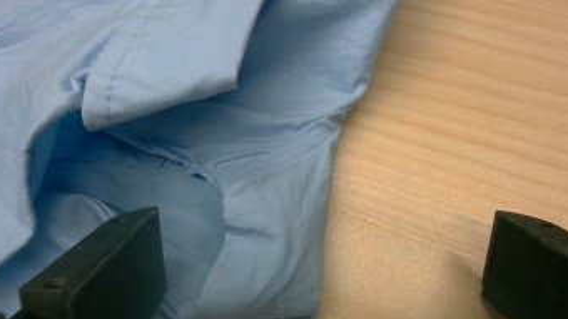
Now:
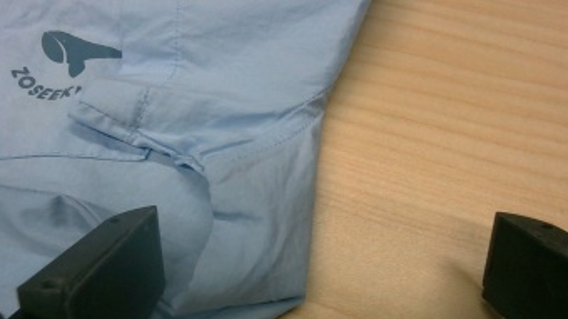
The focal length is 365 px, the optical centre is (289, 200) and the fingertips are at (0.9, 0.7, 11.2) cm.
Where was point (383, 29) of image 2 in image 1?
[409, 35]
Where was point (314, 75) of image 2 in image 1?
[338, 86]
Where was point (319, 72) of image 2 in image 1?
[344, 82]
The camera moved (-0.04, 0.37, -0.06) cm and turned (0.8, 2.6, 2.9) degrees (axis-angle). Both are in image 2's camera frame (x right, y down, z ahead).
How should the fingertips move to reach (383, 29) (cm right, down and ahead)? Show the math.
In image 1: (409, 35)
Lens distortion: small
With the camera's turn undone = (409, 35) rotated by (-0.8, -2.6, -2.9) degrees = (382, 38)
Disparity in y = 38 - 29 = 9 px, too small to triangulate
Depth ≈ 15.3 cm
Right of the camera = (x - centre x) * depth / focal length = (383 - 289) * 15.3 / 365 = 3.9 cm
Down from the camera = (y - centre y) * depth / focal length = (29 - 200) * 15.3 / 365 = -7.2 cm
From the fingertips = (right, down, depth) - fingertips = (3.9, -7.2, 15.3) - (0.9, 0.7, 11.2) = (3.0, -7.9, 4.1) cm
Would closing now pinch that exact spot? no
